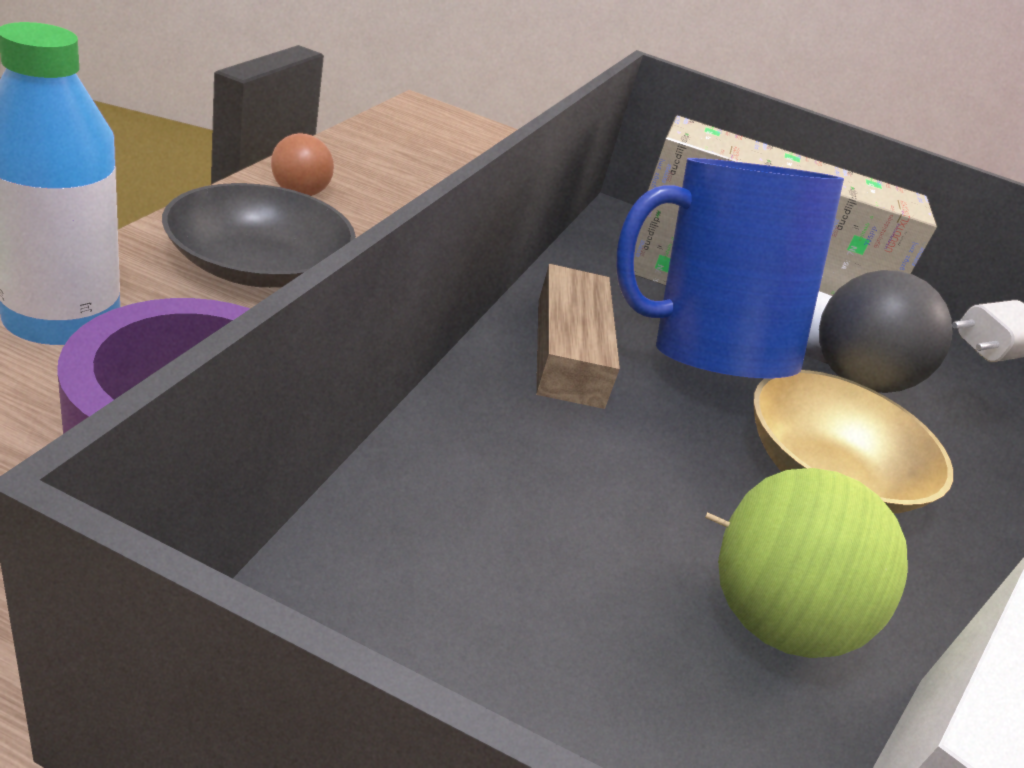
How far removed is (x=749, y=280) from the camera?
1.535 ft

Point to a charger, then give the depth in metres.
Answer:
(994,330), 0.499 metres

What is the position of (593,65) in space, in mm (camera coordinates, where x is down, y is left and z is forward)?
(-951, -243, 2600)

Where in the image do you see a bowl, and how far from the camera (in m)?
[851, 437], 0.510 m

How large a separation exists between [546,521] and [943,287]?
44.0cm

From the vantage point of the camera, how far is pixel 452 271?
44.5 cm

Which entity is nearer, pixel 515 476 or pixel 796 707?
pixel 796 707

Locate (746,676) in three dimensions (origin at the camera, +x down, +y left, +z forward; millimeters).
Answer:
(121, -97, 360)

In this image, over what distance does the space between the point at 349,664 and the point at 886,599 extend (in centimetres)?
23.2

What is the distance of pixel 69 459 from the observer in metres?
0.22

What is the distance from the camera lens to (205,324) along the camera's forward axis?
1.317ft

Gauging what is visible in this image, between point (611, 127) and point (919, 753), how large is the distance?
20.43 inches

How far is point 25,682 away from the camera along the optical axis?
247 millimetres

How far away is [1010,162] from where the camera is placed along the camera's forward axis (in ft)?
8.76

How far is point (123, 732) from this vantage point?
239mm

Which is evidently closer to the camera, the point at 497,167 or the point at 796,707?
the point at 796,707

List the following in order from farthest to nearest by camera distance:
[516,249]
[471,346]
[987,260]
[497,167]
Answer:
[987,260] → [516,249] → [471,346] → [497,167]

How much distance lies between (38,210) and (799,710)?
1.281 feet

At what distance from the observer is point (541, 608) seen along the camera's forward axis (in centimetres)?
36.4
